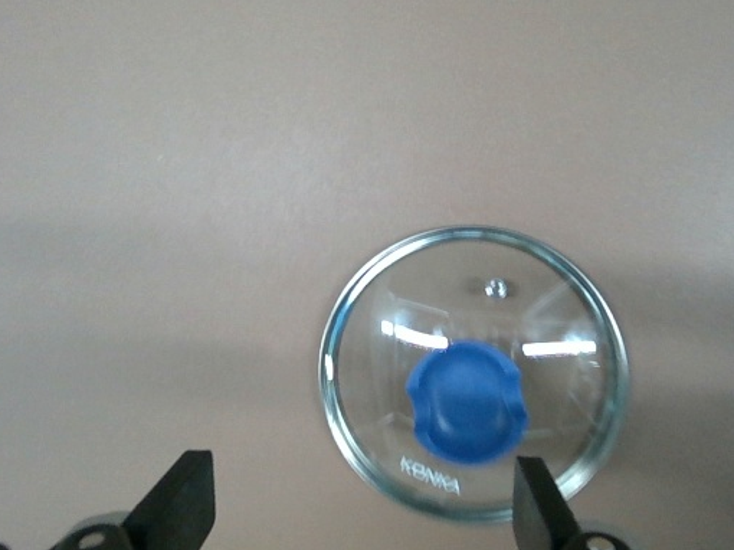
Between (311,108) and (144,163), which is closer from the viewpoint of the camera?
(311,108)

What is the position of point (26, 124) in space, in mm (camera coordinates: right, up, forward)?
(-211, 94, 358)

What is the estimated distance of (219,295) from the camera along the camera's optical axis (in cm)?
34.3

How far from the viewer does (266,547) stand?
0.350 metres

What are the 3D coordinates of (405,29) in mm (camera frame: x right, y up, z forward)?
(22, 138, 312)

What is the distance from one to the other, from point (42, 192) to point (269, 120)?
154 mm

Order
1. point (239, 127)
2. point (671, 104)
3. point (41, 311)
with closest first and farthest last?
point (671, 104), point (239, 127), point (41, 311)

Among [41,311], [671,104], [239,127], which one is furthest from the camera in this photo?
[41,311]

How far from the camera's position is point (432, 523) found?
330 millimetres

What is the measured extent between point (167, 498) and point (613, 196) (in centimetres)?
26.6

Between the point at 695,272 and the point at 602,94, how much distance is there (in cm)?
11.0

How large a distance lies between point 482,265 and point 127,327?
22.3 cm

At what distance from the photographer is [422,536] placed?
0.332 m

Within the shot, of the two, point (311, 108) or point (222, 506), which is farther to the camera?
point (222, 506)

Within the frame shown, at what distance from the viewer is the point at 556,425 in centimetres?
31.0

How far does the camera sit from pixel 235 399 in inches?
13.64

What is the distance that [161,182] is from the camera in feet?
1.131

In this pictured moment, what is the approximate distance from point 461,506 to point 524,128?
0.220 metres

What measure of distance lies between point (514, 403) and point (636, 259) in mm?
110

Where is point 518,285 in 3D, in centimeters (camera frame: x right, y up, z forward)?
(8.5, -0.6, 31.0)

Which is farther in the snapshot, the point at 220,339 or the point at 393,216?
the point at 220,339

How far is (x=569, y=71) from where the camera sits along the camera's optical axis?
29.8 cm

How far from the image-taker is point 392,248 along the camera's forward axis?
0.321m
